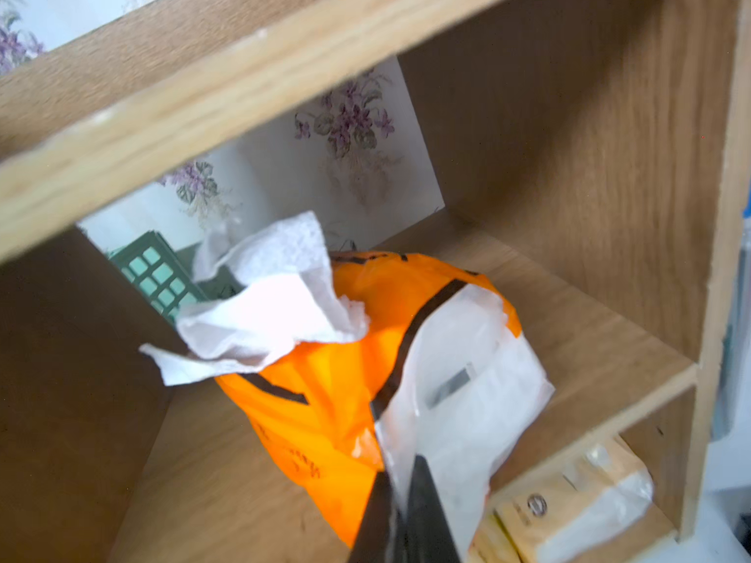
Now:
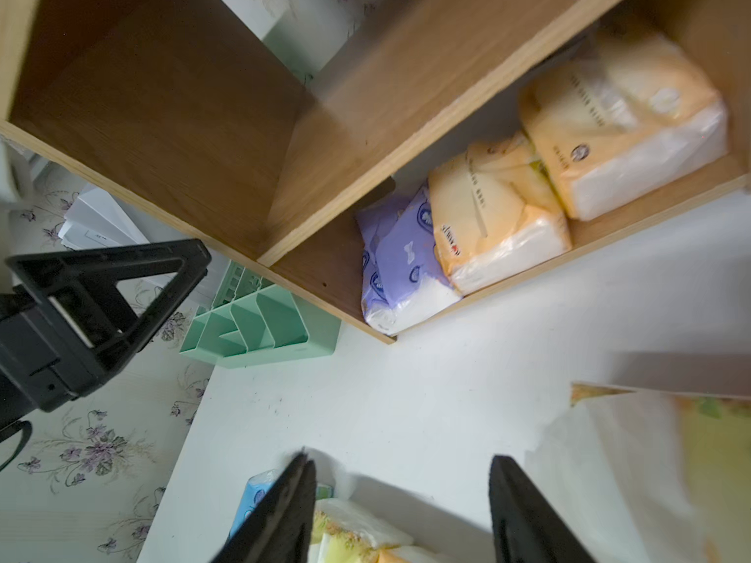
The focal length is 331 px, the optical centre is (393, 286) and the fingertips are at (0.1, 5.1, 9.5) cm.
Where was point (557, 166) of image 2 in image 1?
[517, 522]
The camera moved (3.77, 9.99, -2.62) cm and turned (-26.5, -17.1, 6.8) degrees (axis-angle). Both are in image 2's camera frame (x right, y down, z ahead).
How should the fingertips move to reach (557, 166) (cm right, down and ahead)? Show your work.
Match in image 1: (517, 522)
Lens distortion: small, but non-square pixels can throw off triangulation
Depth by eye ~ 22.9 cm
Right of the camera ~ 11.4 cm
Down from the camera ~ -7.8 cm
Offset = (right, down, depth) - fingertips = (11.4, -7.8, 22.9) - (0.1, 5.1, 9.5) = (11.3, -12.9, 13.4) cm
Between the fingers? no
